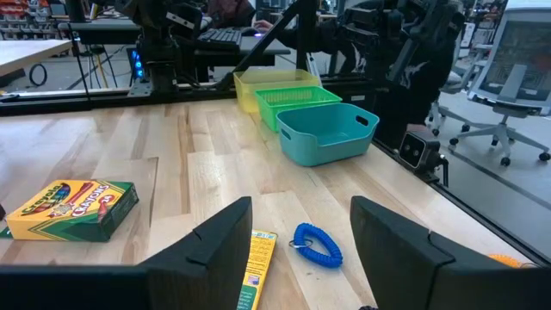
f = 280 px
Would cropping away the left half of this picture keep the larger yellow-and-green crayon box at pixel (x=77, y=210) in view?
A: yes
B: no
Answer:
B
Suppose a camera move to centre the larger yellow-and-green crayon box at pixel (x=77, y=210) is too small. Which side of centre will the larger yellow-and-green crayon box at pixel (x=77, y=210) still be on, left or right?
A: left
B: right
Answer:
A
